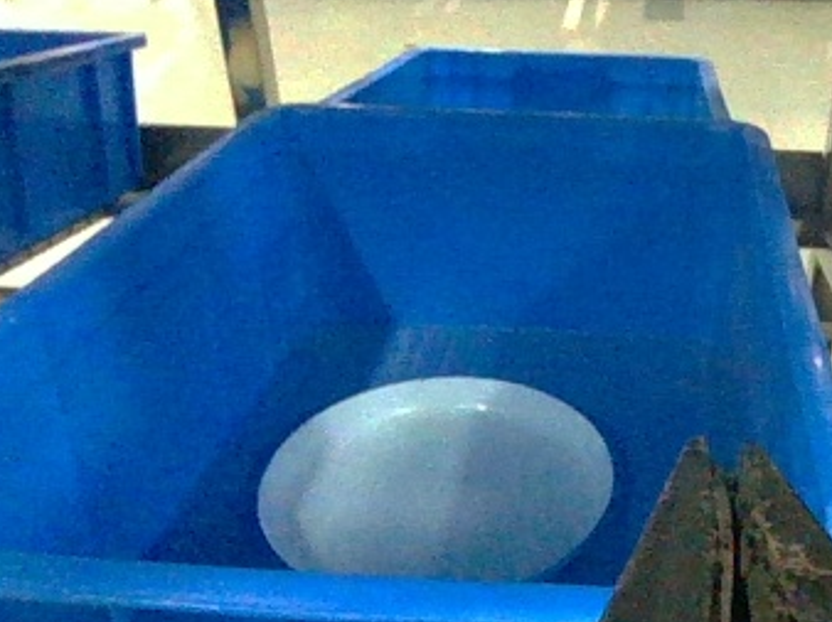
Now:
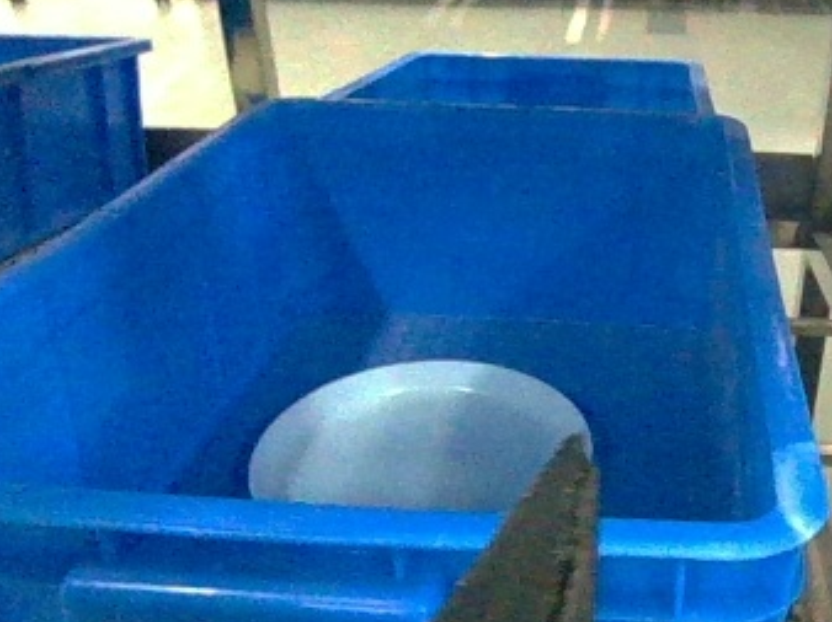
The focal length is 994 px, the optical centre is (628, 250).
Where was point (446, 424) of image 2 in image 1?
[460, 446]
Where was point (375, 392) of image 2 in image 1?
[385, 412]
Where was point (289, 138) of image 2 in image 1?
[292, 147]
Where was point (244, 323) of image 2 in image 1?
[249, 339]
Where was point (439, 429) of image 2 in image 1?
[452, 451]
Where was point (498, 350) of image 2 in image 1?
[509, 364]
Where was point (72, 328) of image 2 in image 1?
[73, 358]
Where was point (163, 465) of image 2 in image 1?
[168, 493]
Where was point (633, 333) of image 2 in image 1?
[648, 344]
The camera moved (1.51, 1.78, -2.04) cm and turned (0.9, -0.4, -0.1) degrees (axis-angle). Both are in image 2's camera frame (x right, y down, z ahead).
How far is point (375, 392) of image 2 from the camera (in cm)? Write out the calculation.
Match in image 1: (385, 412)
Lens distortion: small
Without the rotation = (385, 412) rotated by (-0.9, 0.4, 0.1) degrees = (391, 427)
Parallax in y = 427 - 392 = 35 px
Pixels from centre = 427 - 250 = 177 px
Depth = (focal length × move down - pixels from centre × move ahead) / parallax = (994 × 1.78 - 177 × (-2.04)) / 35 = (1769.32 - (-361.08)) / 35 = 2130.4 / 35 = 60.9 cm
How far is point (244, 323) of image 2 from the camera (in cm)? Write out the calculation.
Match in image 1: (249, 339)
Lens distortion: small
Without the rotation = (249, 339) rotated by (-0.9, 0.4, 0.1) degrees = (256, 354)
Parallax in y = 354 - 323 = 31 px
Pixels from centre = 354 - 250 = 104 px
Depth = (focal length × move down - pixels from centre × move ahead) / parallax = (994 × 1.78 - 104 × (-2.04)) / 31 = (1769.32 - (-212.16)) / 31 = 1981.48 / 31 = 63.9 cm
